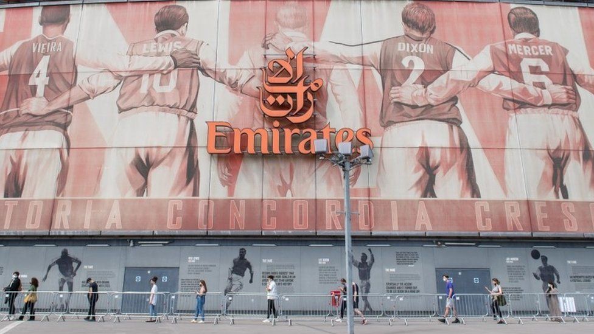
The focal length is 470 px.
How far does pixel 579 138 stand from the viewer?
2584cm

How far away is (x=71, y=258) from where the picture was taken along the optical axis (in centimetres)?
2400

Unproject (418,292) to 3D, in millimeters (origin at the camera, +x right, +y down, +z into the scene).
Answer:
(6131, 6361, 23531)

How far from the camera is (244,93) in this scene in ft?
84.5

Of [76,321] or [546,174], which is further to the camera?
[546,174]

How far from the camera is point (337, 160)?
15289 millimetres

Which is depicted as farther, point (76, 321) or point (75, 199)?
point (75, 199)

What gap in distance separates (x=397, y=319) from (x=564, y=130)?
14604mm

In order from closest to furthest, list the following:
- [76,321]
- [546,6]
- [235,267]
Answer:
1. [76,321]
2. [235,267]
3. [546,6]

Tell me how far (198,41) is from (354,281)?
52.0ft

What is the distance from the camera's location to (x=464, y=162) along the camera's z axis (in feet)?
81.8

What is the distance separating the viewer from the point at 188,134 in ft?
82.5

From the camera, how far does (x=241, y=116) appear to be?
83.7 ft

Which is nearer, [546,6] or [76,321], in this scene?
[76,321]

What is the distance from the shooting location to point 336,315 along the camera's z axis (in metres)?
21.3

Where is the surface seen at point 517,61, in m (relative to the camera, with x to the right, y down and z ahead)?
(12.69, -6.07, 26.88)

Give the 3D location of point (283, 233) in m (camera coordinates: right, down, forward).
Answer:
(-0.66, 3.40, 23.64)

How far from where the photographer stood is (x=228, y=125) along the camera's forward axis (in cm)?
2483

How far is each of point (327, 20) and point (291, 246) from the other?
1309cm

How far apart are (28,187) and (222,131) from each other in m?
10.7

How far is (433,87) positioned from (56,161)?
21008 millimetres

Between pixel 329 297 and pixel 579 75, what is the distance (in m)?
19.3

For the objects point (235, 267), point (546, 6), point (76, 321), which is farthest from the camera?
point (546, 6)
